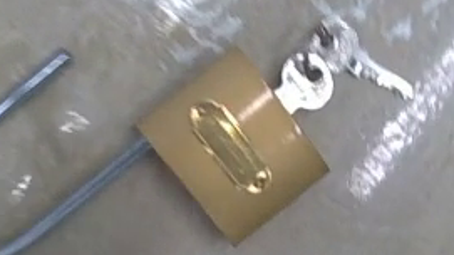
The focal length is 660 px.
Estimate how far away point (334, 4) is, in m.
0.240
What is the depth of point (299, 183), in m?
0.235
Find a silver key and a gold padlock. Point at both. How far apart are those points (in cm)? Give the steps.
Silver key: at (307, 83), depth ~ 24.1 cm
Gold padlock: at (225, 135), depth ~ 22.6 cm
Gap across the image ~ 3.7 cm
Depth gap = 24.1 - 22.6 = 1.5 cm
Total distance = sqrt(gap across the image**2 + depth gap**2) = sqrt(3.7**2 + 1.5**2) = 4.0 cm
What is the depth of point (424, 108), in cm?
25.2
